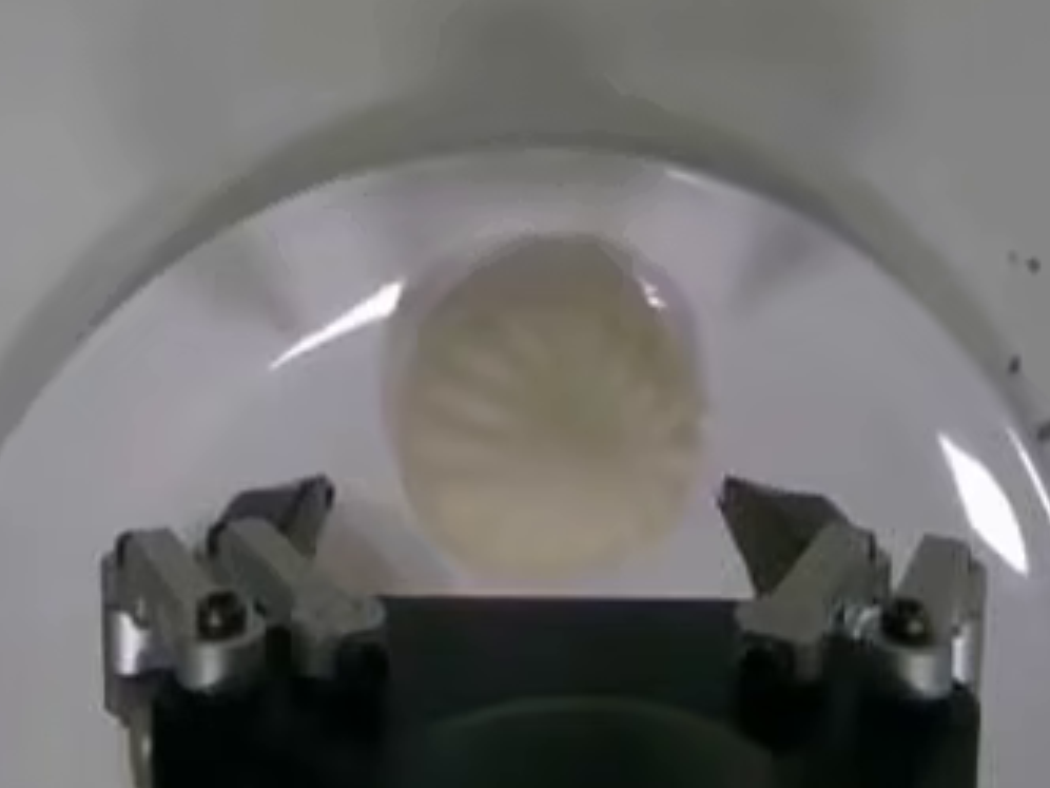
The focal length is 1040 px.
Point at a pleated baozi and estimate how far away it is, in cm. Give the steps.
Position in the image: (548, 406)
Endpoints: (384, 405), (703, 405)
Size in the image = 703 - 384 = 319 px
True size: about 8.4 cm
Depth = focal length * true size / size in the image = 1040 * 8.4 / 319 = 27.4 cm
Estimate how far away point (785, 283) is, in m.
0.28
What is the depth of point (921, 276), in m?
0.29
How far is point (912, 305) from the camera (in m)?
0.28
